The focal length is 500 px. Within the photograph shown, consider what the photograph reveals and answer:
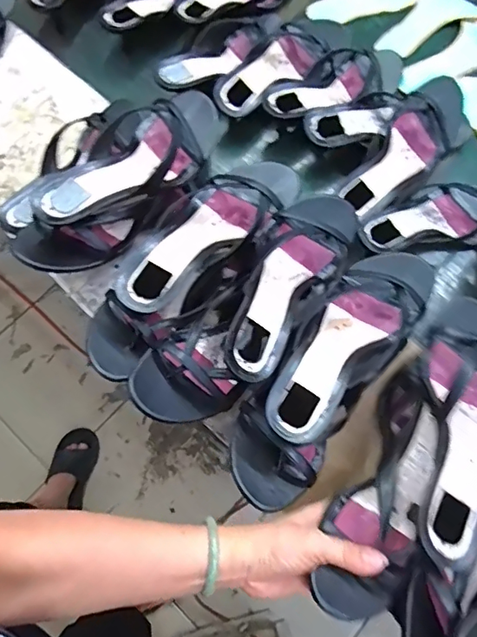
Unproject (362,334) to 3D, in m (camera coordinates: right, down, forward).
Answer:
(0.127, 0.016, 0.513)

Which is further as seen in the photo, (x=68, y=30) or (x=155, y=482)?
(x=155, y=482)

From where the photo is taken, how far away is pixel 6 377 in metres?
1.357

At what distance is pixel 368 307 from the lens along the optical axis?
0.529 m

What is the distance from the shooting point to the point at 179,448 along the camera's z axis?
129.7cm

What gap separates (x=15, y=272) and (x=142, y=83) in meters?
0.881

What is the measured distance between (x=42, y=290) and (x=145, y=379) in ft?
3.659

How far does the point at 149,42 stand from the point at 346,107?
1.077 ft

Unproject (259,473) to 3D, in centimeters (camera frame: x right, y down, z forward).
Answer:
(1.9, 14.0, 45.2)

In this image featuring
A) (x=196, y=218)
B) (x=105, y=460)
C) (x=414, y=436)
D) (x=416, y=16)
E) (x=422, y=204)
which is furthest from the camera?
(x=105, y=460)

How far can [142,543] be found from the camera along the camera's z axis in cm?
37.8

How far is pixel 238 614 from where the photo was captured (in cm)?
118.1

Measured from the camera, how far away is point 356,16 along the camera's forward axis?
2.611ft

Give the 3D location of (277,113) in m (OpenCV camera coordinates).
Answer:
(0.052, -0.274, 0.668)

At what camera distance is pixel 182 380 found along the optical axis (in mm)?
484

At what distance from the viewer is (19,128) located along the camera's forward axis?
0.702 meters

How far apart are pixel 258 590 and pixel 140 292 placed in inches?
11.07

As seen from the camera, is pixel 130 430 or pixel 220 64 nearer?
pixel 220 64

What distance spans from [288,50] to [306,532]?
672 mm

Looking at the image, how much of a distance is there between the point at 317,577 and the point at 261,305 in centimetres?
23.9

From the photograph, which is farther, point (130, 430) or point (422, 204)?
point (130, 430)

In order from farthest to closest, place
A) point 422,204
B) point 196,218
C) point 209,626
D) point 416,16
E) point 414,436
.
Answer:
point 209,626 > point 416,16 > point 422,204 > point 196,218 > point 414,436

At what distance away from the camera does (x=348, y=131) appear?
66.5 centimetres
